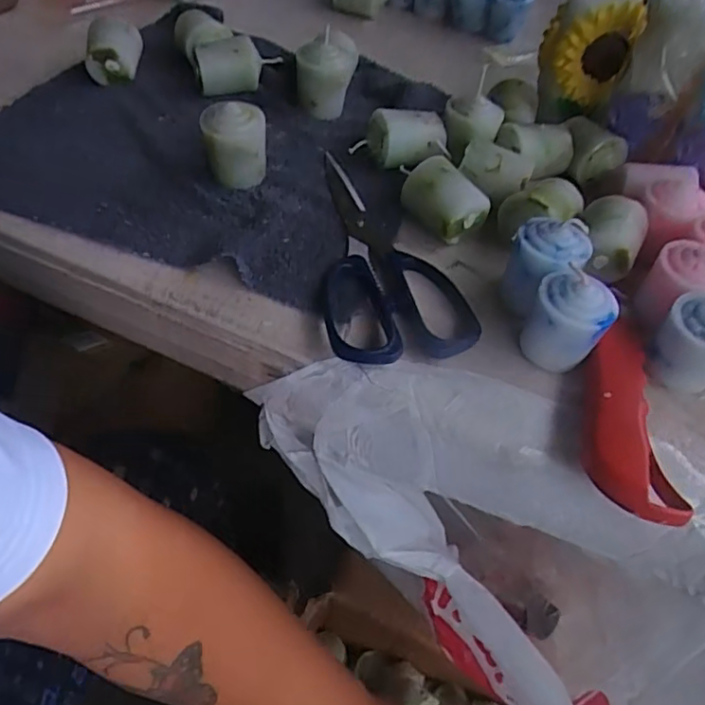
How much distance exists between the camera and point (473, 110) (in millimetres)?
390

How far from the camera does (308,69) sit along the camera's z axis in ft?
1.382

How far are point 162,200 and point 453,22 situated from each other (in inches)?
14.80

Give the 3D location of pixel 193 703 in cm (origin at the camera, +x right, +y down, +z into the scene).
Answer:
(-8.2, 18.1, 30.7)

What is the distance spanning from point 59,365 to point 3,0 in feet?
1.256

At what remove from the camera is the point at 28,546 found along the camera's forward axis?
22.6cm

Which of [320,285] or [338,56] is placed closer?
[320,285]

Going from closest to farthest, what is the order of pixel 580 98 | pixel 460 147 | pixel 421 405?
pixel 421 405 < pixel 460 147 < pixel 580 98

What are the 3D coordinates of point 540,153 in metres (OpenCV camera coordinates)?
(0.123, -0.130, 0.389)

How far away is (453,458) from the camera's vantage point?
28.7cm

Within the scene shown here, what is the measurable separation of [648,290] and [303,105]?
10.78 inches

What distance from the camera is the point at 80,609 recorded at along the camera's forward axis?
266 mm

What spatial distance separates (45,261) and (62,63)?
217mm

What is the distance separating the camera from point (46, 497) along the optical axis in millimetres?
233

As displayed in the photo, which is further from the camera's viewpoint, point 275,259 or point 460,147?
point 460,147

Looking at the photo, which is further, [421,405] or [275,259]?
[275,259]

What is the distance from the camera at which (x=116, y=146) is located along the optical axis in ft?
1.297

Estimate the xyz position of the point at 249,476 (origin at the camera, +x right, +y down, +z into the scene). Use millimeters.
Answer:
(-165, 198, 955)

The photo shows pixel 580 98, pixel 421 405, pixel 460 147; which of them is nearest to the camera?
pixel 421 405

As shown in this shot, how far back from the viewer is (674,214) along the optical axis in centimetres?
34.1

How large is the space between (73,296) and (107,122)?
142mm

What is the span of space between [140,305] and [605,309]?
240mm

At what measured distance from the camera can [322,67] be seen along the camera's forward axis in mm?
416
